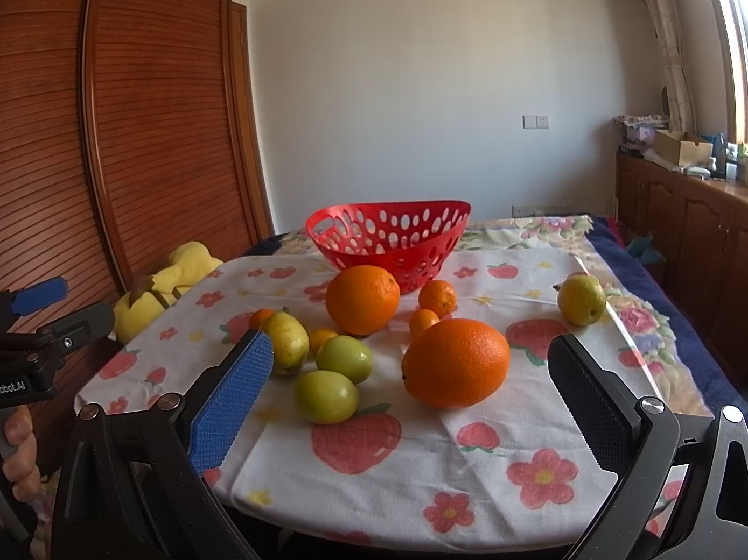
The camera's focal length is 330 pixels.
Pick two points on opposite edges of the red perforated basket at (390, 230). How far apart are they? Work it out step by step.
Actual span ≈ 17.7 cm
Edges: (319, 250), (455, 245)
Apparent span = sqrt((455 - 319)^2 + (250 - 245)^2) = 136 px
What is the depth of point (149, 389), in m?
0.273
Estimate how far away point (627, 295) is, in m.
0.810
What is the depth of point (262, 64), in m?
2.035
